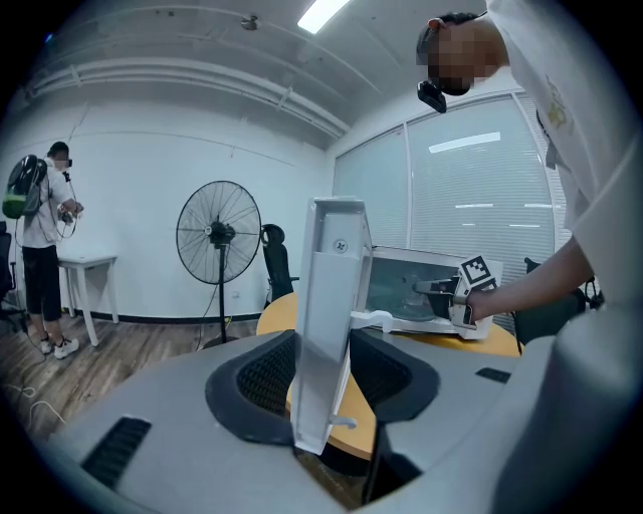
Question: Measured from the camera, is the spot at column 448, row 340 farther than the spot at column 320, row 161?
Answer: No.

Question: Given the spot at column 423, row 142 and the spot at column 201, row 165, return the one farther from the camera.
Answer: The spot at column 201, row 165, I'd say.

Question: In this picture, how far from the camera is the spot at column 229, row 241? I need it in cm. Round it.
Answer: Looks like 105 cm.

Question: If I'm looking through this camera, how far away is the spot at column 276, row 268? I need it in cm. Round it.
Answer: Around 123 cm.

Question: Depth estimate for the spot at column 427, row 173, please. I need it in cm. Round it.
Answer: It's about 104 cm away.

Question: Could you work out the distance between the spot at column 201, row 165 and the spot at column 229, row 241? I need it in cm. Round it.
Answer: About 116 cm apart.

